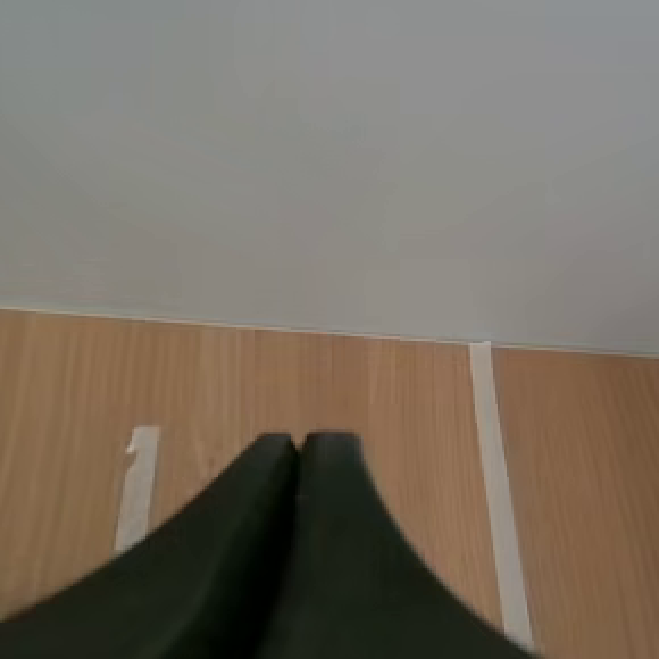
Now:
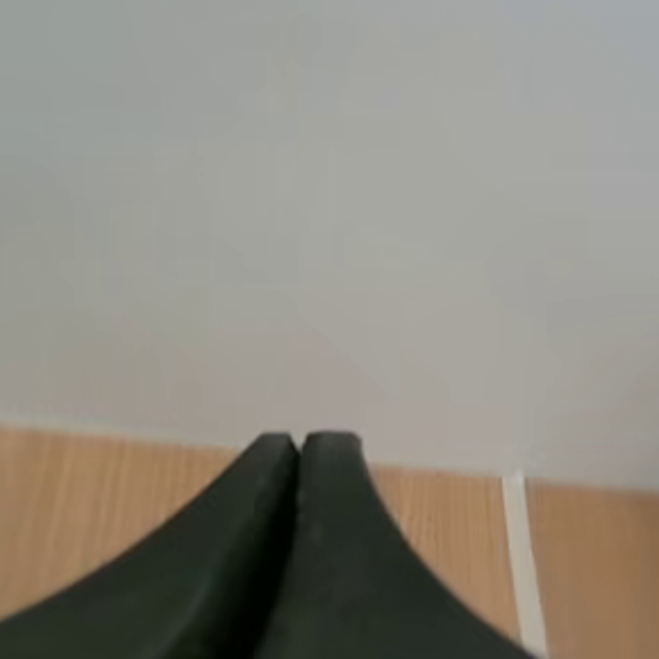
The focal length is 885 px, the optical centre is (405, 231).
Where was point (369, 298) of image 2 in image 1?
[326, 171]
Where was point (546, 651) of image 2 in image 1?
[510, 510]
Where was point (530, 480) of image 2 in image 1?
[496, 346]
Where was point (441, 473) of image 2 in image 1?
[408, 342]
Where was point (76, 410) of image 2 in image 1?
[33, 289]
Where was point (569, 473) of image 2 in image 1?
[535, 340]
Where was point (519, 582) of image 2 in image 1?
[484, 446]
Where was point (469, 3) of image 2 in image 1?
out of view
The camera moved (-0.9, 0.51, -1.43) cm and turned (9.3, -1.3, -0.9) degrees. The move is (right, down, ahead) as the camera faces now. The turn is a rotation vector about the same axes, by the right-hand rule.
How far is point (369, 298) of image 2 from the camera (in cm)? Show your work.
Match in image 1: (326, 171)
Lens distortion: small
Corrected for the turn = (326, 171) rotated by (-9.3, 1.3, 0.9) degrees = (346, 314)
Shift in x = 346 − 369 = -23 px
Pixels from centre = 346 − 405 = -59 px
Depth = (focal length × move right − pixels from centre × move ahead) / shift = (885 × (-0.9) − (-59) × (-1.43)) / (-23) = (-796.5 − 84.37) / (-23) = -880.87 / (-23) = 38.3 cm
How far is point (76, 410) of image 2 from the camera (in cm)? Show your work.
Match in image 1: (33, 289)
Lens distortion: small
Corrected for the turn = (33, 289) rotated by (-9.3, 1.3, 0.9) degrees = (46, 429)
Shift in x = 46 − 76 = -30 px
Pixels from centre = 46 − 405 = -359 px
Depth = (focal length × move right − pixels from centre × move ahead) / shift = (885 × (-0.9) − (-359) × (-1.43)) / (-30) = (-796.5 − 513.37) / (-30) = -1309.87 / (-30) = 43.7 cm
